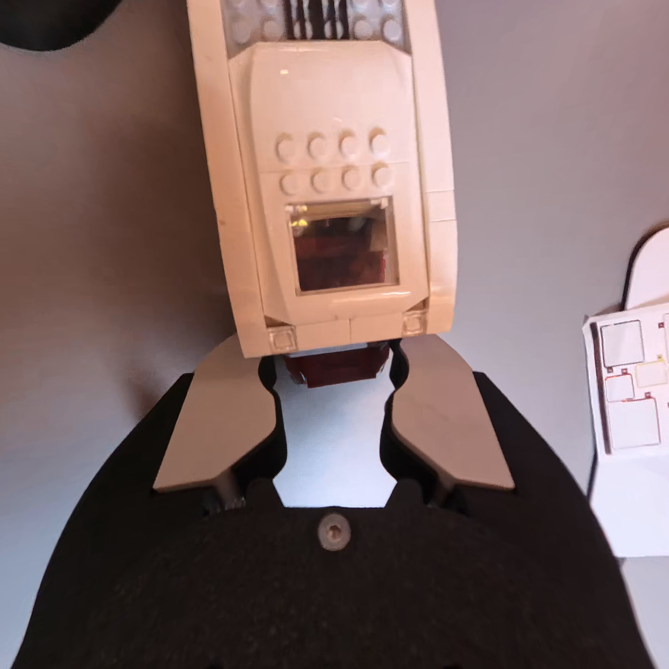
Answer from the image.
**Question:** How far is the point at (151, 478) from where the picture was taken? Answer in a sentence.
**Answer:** The depth of the point at (151, 478) is 6.2 centimetres.

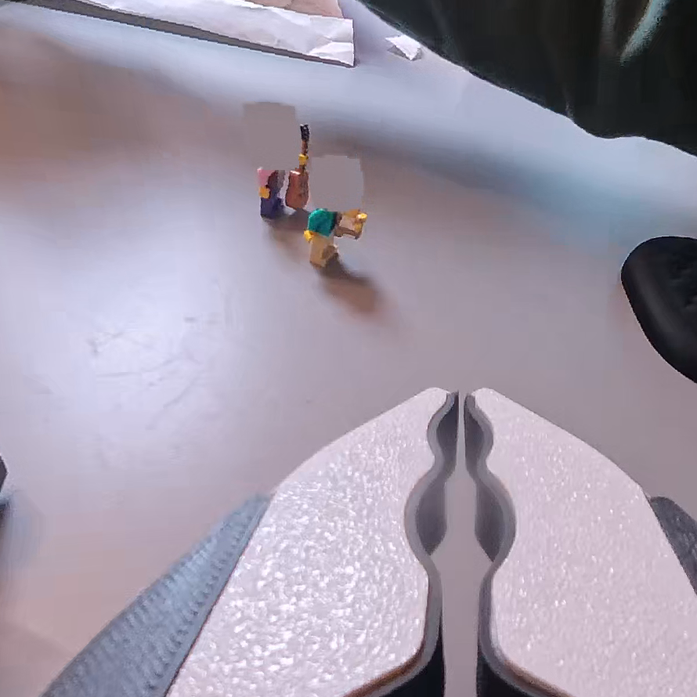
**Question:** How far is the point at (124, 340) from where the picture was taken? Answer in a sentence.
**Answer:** The depth of the point at (124, 340) is 25.7 centimetres.

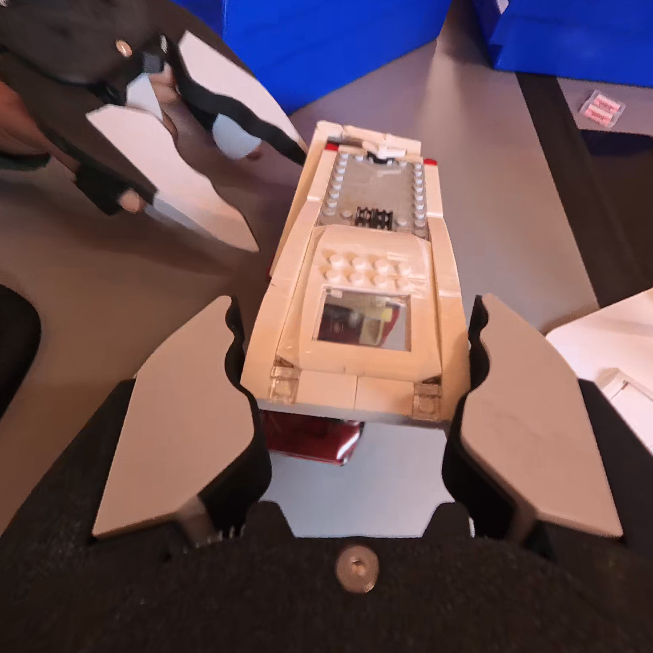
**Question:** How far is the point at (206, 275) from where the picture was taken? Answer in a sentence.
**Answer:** The depth of the point at (206, 275) is 25.0 centimetres.

